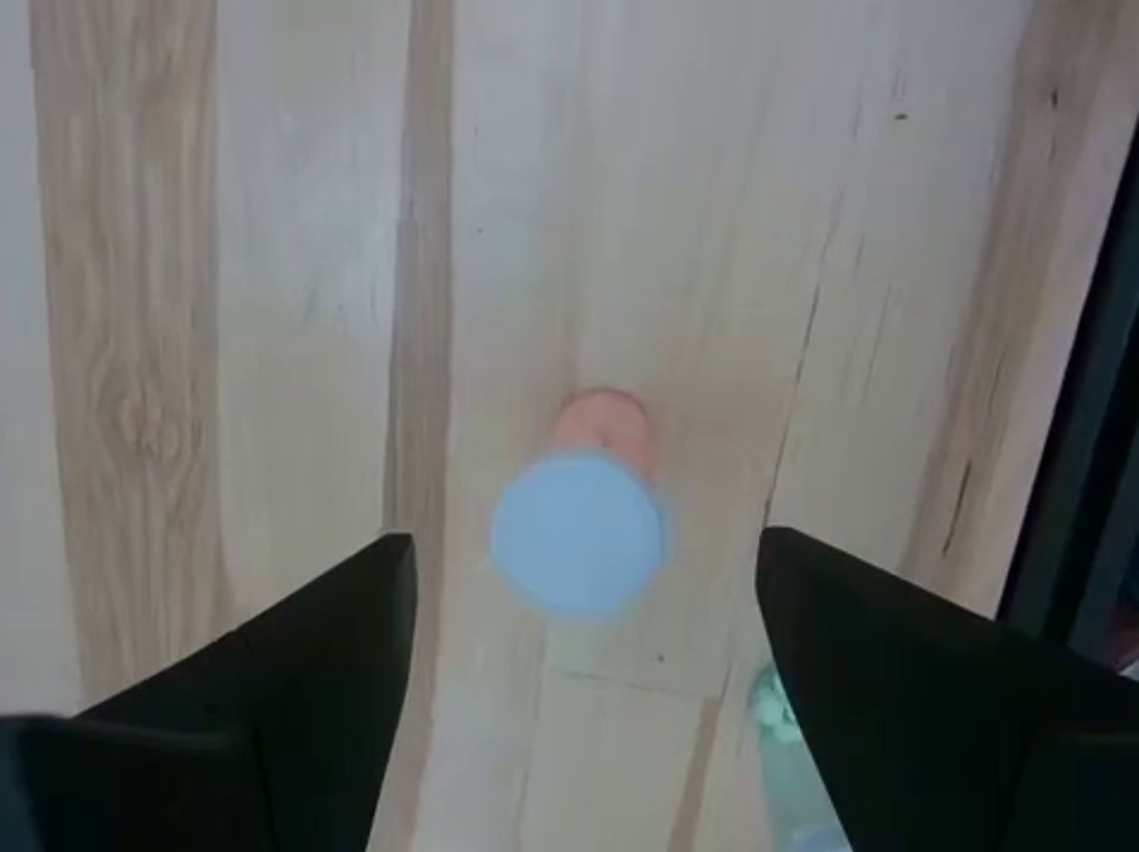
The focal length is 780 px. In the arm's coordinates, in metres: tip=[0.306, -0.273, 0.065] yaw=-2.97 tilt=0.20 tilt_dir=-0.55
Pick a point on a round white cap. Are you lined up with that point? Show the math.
Round white cap: pixel (579, 523)
Going straight down, the gripper lands at: (585, 548)
Gap right in the picture ≈ 0.000 m
Gap up in the picture ≈ 0.004 m
Picture right, in the arm's axes = (cos(yaw), sin(yaw)) = (cos(-2.97), sin(-2.97)) = (-0.985, -0.171)
Picture up, in the arm's axes = (-sin(yaw), cos(yaw)) = (0.171, -0.985)
Move = gap right · picture right + gap up · picture up = 0.000 · (-0.985, -0.171) + 0.004 · (0.171, -0.985) = (0.001, -0.004) m
New position = tip + move = (0.306, -0.273) + (0.001, -0.004) = (0.307, -0.277) m
Distance to move = √(0.001² + (-0.004)²) = 0.004 m
Lined up (within 0.02 m)? 0.004 < 0.02, so yes
